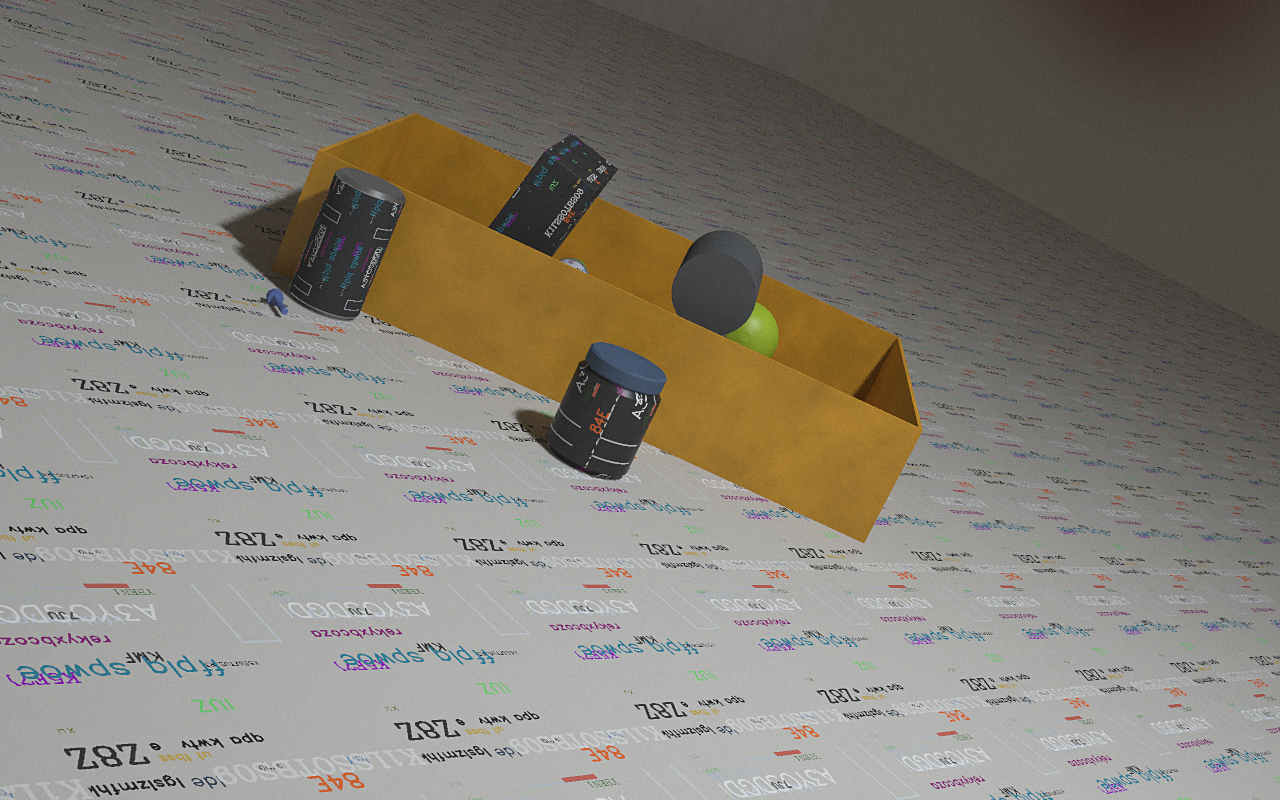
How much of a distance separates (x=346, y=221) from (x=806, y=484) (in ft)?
1.564

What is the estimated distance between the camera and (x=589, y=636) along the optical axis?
115.0cm

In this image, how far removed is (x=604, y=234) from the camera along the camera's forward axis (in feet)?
6.431

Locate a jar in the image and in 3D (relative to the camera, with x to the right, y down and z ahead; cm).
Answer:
(606,411), at (-2.7, 0.9, 143.0)

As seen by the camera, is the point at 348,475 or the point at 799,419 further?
the point at 799,419

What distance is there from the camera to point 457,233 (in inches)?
61.86

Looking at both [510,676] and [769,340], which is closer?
[510,676]

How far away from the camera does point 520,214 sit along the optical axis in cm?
161.3

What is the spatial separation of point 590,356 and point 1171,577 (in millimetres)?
892

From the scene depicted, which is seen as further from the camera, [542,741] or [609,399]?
[609,399]

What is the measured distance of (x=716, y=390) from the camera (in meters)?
1.584

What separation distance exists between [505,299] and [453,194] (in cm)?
41.8

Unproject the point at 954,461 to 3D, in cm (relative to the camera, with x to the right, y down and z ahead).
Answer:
(37.3, 7.3, 206.8)

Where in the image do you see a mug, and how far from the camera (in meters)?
(718, 282), 1.599 meters

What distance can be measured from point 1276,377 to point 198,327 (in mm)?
3728

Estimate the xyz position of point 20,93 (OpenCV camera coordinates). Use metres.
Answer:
(-0.633, -0.313, 1.782)

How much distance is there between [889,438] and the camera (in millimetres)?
1580

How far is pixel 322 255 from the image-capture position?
1.520 metres

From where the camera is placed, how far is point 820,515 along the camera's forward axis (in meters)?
1.604
